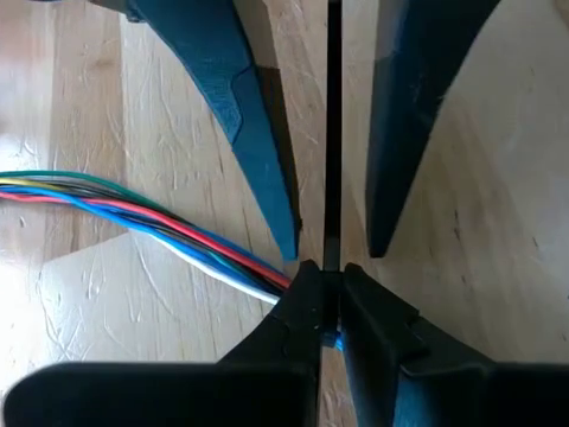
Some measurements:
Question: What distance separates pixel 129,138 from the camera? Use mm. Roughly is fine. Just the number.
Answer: 171

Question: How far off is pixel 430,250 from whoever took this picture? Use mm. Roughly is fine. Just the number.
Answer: 113

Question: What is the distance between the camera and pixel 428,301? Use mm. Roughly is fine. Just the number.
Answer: 108

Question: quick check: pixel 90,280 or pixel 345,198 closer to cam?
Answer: pixel 345,198

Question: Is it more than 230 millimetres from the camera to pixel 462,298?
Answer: no

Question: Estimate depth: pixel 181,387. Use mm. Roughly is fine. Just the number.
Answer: 35

